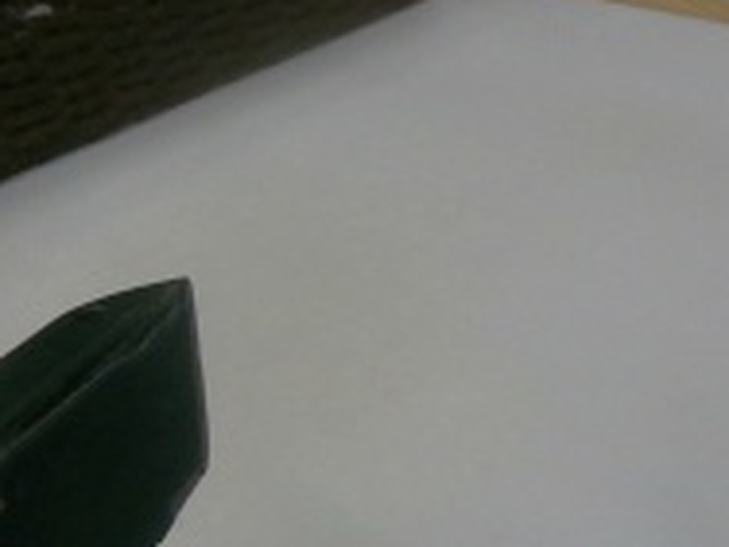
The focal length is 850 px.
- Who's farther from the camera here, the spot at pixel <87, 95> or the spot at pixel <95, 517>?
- The spot at pixel <87, 95>
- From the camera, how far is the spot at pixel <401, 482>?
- About 233 mm
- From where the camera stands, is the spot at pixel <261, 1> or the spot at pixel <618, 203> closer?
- The spot at pixel <618, 203>
